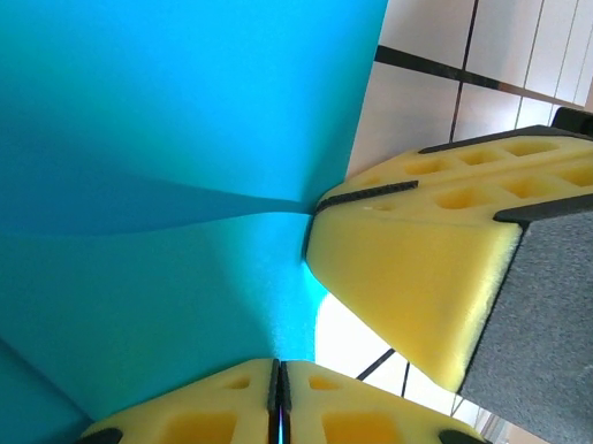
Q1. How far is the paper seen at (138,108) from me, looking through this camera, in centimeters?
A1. 6.0 centimeters

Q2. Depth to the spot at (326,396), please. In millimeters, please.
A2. 75 millimeters

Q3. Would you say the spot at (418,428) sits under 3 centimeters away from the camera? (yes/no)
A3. no

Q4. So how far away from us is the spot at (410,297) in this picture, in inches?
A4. 3.5 inches

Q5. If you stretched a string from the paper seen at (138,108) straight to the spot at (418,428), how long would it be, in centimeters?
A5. 5.9 centimeters

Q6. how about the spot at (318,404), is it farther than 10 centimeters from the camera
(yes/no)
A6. no

